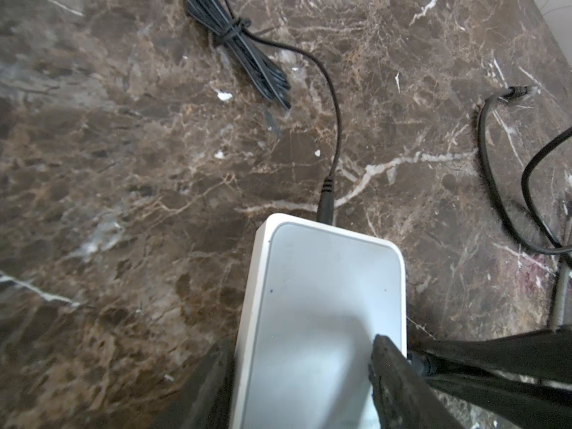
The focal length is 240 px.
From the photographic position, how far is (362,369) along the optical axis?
93 millimetres

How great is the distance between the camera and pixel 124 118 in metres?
0.108

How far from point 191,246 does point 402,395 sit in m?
0.090

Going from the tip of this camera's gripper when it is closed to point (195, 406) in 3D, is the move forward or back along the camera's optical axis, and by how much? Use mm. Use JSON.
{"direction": "back", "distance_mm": 29}

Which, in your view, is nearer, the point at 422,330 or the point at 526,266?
the point at 422,330

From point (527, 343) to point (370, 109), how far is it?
5.62 inches

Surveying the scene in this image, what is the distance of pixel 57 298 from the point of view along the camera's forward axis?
0.287 ft

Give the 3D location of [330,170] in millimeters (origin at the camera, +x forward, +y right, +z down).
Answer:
(139, 26, -24)

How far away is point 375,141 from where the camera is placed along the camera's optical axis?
15.8cm

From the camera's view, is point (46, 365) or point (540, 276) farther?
point (540, 276)

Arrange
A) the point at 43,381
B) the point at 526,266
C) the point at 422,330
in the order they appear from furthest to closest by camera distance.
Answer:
1. the point at 526,266
2. the point at 422,330
3. the point at 43,381

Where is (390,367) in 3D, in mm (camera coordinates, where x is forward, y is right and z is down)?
(74, 33, 45)

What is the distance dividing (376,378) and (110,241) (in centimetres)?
11.1

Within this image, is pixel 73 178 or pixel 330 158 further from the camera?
pixel 330 158

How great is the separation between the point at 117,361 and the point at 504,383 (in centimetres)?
15.5

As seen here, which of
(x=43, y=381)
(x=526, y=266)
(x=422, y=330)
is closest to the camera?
(x=43, y=381)

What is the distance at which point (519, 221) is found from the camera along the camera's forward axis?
0.200 meters

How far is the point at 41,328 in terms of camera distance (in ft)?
0.278

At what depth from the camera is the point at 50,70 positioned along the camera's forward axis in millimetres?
102

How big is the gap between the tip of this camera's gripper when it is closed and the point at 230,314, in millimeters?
33

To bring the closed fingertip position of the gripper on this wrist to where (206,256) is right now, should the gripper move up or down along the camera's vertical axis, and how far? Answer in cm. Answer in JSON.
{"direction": "up", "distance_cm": 3.4}

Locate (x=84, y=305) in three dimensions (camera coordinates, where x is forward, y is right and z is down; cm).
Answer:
(9.0, -7.0, 3.0)

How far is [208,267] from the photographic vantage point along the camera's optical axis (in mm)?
106

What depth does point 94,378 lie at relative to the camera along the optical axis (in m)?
0.086

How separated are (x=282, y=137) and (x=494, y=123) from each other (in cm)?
22.8

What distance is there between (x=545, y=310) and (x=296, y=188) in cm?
23.3

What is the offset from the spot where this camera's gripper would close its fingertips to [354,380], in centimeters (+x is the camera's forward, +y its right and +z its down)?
(-0.3, 2.1, 0.9)
